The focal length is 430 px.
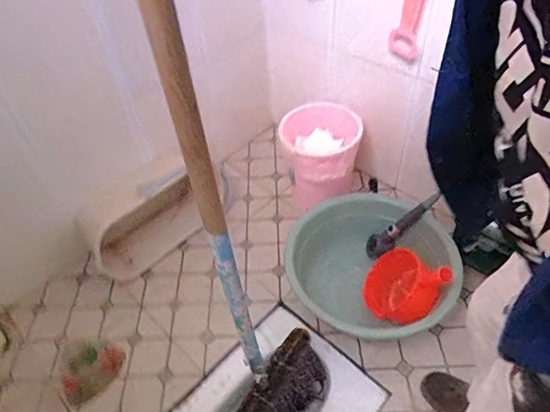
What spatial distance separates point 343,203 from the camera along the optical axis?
4.389 ft

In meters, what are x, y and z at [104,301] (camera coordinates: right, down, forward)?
(-0.521, 0.290, 1.297)

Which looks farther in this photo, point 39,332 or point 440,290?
point 39,332

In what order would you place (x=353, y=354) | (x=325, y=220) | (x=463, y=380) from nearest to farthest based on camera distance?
(x=463, y=380)
(x=353, y=354)
(x=325, y=220)

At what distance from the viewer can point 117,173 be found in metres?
1.39

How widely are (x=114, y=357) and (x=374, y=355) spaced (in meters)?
0.70

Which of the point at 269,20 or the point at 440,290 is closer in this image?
the point at 440,290

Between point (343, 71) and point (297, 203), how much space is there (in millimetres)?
454

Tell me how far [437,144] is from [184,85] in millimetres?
238

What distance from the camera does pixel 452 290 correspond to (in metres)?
1.06

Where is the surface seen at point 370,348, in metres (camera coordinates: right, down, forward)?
(0.253, 0.378, 1.158)

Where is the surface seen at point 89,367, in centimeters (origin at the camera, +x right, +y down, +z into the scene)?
(-49.5, 43.0, 114.0)

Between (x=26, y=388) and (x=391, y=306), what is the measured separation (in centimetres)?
97.0

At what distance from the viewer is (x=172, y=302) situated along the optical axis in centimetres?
130.0

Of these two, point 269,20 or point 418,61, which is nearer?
point 418,61

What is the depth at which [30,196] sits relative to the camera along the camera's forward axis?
1227mm

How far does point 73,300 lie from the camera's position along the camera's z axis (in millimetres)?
1305

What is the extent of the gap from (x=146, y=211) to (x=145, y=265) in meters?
0.20

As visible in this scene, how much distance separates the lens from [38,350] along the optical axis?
3.991ft

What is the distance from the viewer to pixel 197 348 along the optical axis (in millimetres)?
1192

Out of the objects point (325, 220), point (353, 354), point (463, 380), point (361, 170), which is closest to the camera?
point (463, 380)

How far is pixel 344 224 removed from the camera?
1.32 m

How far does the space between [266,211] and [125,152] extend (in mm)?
513
